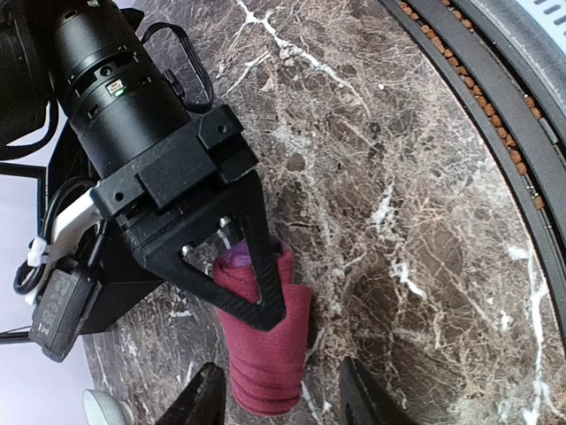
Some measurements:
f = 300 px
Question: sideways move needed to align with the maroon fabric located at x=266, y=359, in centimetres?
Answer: 0.8 centimetres left

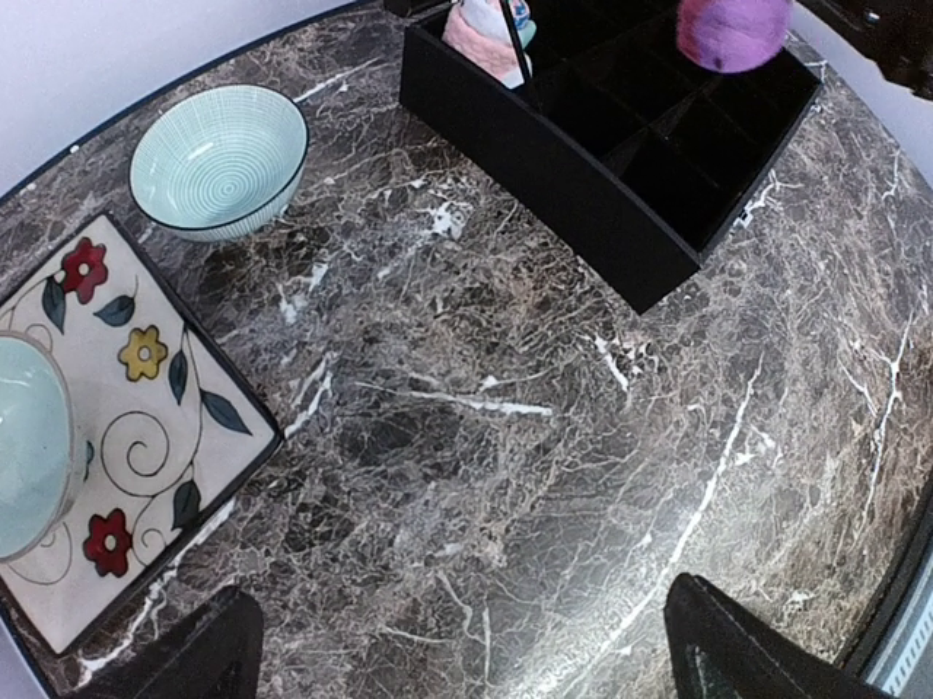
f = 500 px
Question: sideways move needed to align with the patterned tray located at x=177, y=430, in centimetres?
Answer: 15.9 centimetres left

